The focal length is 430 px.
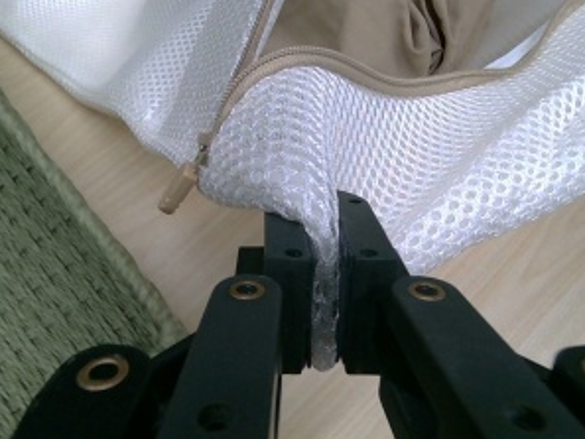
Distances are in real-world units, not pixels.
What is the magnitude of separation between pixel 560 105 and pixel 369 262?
135mm

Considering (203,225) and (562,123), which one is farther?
(203,225)

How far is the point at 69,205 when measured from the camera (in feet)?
0.82

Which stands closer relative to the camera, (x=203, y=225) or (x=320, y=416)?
(x=320, y=416)

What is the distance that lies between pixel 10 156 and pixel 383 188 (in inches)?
10.21

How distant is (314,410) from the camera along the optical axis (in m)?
0.23

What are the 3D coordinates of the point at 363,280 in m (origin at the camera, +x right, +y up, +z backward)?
(0.014, -0.012, -0.085)

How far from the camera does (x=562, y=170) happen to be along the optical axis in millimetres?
154

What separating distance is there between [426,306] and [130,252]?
0.23 m

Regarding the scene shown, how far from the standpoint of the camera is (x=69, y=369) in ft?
0.20

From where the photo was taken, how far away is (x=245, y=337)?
0.06m

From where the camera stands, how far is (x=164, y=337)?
0.771 feet

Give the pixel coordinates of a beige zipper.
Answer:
(381, 83)

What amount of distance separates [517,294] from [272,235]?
0.22 metres

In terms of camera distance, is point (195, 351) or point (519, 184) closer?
point (195, 351)

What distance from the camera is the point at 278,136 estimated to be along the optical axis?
127 mm

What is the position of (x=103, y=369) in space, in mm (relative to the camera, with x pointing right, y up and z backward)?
(-28, -22, -62)

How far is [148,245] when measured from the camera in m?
0.27
